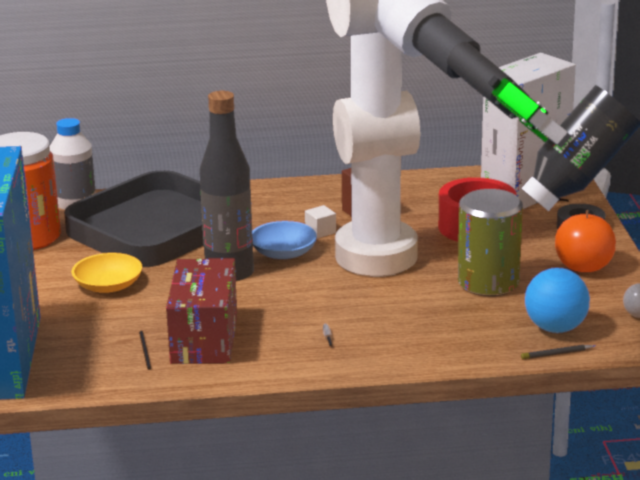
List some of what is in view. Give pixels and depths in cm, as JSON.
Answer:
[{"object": "pen", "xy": [555, 351], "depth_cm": 178.6}, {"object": "can", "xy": [489, 242], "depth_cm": 187.6}]

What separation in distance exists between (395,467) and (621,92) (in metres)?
1.882

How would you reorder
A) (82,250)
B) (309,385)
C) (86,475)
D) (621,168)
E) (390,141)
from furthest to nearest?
(621,168)
(86,475)
(82,250)
(390,141)
(309,385)

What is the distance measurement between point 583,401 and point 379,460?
0.933 meters

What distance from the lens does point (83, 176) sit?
6.995ft

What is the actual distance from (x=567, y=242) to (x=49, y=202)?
645 millimetres

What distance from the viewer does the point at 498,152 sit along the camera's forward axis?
2100mm

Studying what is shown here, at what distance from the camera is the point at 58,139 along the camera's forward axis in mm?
2119

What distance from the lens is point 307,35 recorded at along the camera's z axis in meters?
2.264

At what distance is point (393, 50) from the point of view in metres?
1.855

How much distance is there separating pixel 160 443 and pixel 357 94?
86.9 cm

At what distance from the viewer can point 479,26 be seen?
2285mm

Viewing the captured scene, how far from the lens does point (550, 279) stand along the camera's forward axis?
180.1 centimetres

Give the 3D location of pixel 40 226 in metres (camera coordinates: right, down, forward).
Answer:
(-0.351, -0.017, 2.028)

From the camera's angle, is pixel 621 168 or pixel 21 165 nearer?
pixel 21 165

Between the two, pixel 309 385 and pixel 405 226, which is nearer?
pixel 309 385

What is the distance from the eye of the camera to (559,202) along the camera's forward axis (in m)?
2.140

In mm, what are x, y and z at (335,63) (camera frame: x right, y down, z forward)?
(22, -250, 2287)
